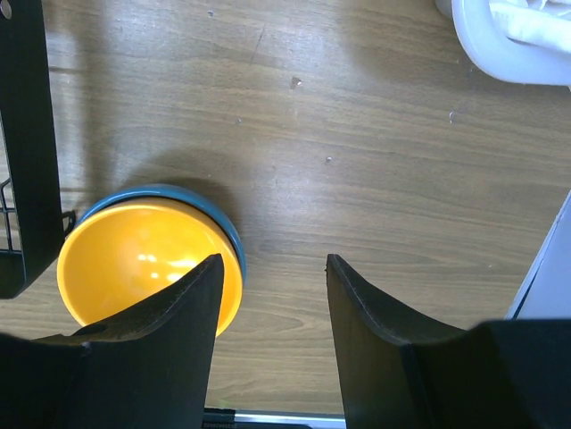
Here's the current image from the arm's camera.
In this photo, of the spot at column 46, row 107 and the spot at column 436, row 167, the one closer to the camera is the spot at column 46, row 107.
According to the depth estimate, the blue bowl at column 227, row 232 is 9.0 inches from the camera.
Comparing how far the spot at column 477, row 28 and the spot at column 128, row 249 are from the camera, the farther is the spot at column 128, row 249.
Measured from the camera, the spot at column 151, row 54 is 8.8 inches away.
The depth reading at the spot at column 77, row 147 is 9.5 inches.
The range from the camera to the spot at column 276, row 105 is 9.5 inches.
